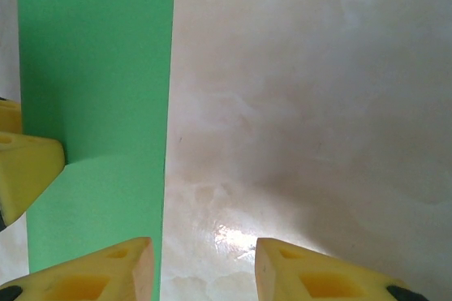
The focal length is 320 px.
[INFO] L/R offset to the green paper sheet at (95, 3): 4.9 centimetres to the left
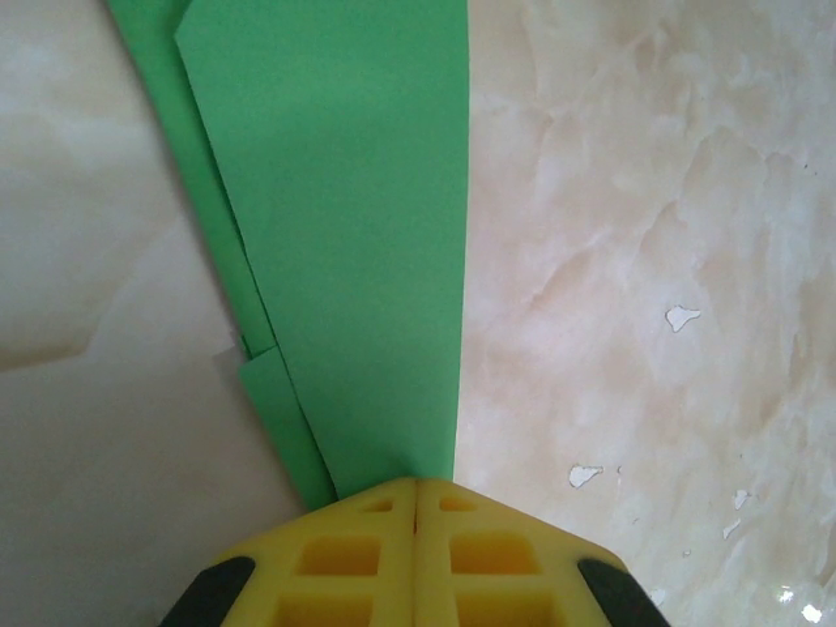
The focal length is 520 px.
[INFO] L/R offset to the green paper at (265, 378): 2.2 centimetres to the left
